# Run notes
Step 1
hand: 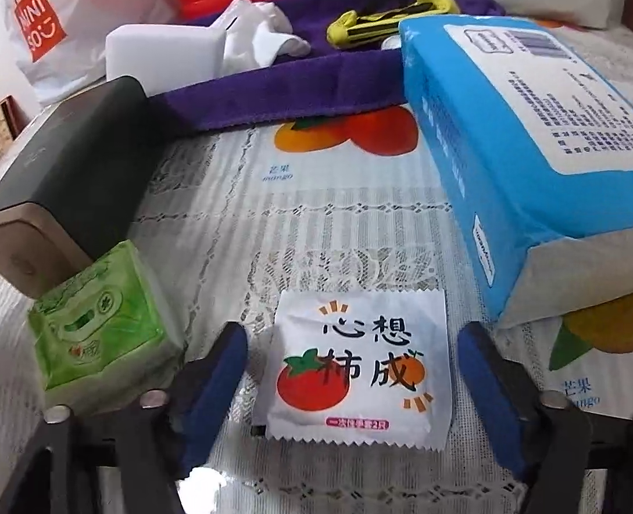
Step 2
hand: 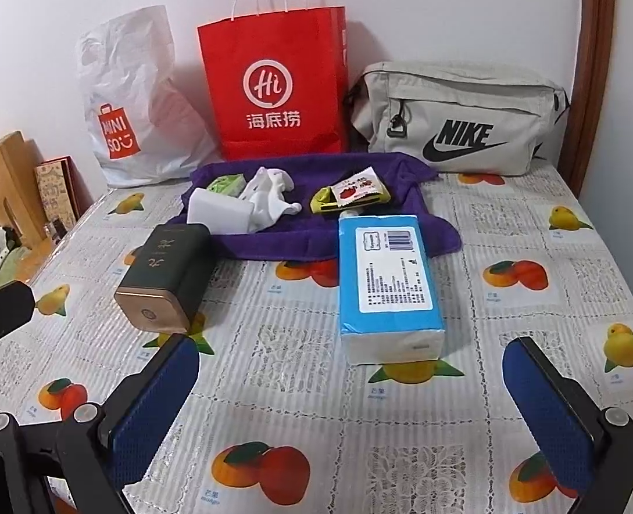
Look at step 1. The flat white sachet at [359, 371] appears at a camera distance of 4.6 inches.
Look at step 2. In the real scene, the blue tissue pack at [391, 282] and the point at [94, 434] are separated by 11.3 inches, point to point.
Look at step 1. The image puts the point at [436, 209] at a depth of 6.1 inches.
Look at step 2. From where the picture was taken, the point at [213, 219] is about 16.9 inches away.
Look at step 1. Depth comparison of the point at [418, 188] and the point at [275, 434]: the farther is the point at [418, 188].
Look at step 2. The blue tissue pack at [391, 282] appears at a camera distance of 12.8 inches.
